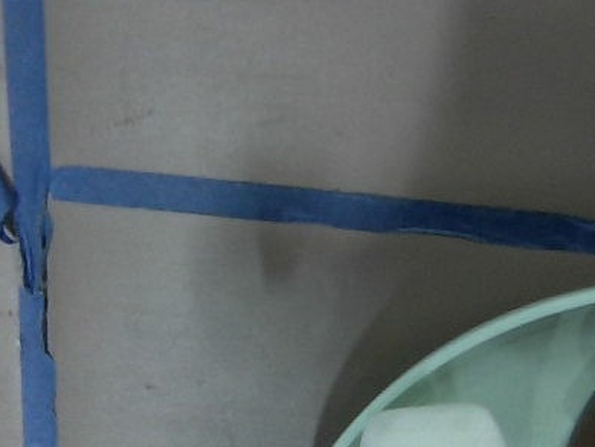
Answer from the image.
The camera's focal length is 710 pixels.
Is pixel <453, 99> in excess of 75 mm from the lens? yes
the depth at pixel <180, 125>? 184 mm
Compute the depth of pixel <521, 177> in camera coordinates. 181 mm
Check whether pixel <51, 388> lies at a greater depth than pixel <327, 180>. yes
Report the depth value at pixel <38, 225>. 198 mm
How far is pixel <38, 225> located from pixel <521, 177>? 129 mm
